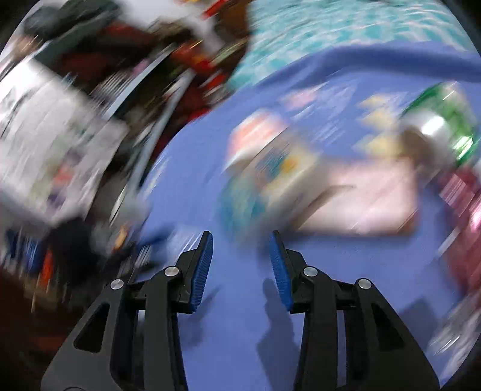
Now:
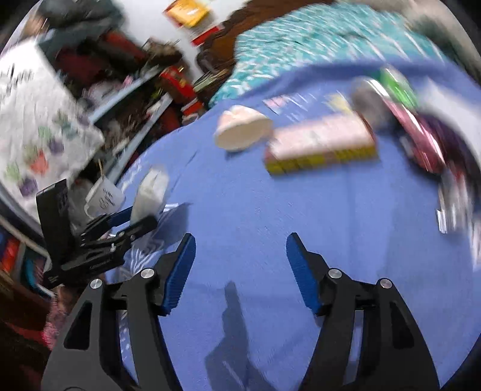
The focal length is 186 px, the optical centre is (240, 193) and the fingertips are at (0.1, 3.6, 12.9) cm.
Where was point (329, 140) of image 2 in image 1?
[361, 205]
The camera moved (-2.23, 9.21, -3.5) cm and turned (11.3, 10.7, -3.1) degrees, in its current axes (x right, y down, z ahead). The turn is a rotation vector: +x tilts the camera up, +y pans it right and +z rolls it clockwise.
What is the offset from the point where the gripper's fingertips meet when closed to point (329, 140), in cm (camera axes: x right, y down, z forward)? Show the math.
Match in image 1: (361, 205)
Lens distortion: too large to triangulate
Depth ≈ 16.3 cm
Right of the camera ≈ 8.7 cm
Down from the camera ≈ -5.3 cm
Offset = (right, down, depth) − fingertips = (8.7, -5.3, 16.3) − (0.1, 3.6, 12.9) = (8.6, -8.9, 3.4) cm
Between the fingers? no
